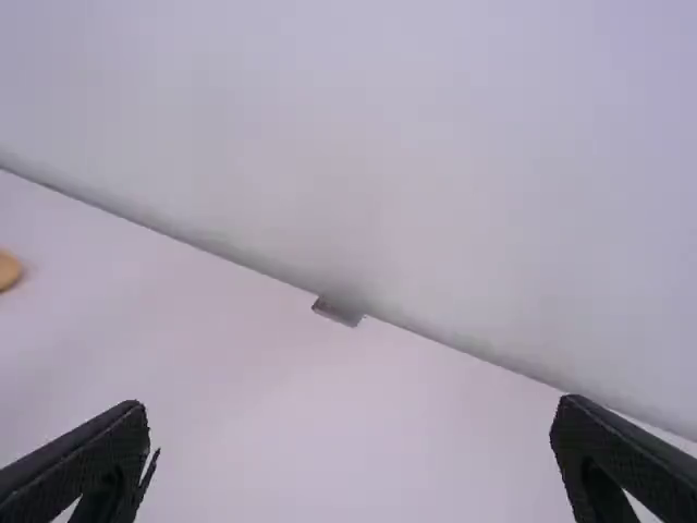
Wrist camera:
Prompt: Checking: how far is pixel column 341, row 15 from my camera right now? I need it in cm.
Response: 40.5 cm.

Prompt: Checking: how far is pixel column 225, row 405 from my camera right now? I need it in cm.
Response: 43.0 cm.

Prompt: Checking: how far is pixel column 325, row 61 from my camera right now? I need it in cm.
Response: 43.5 cm.

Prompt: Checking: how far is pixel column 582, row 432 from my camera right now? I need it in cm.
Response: 8.4 cm.

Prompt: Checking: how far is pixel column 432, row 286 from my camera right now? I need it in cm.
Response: 52.6 cm.

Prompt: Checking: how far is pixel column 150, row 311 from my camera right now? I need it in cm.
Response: 51.8 cm.

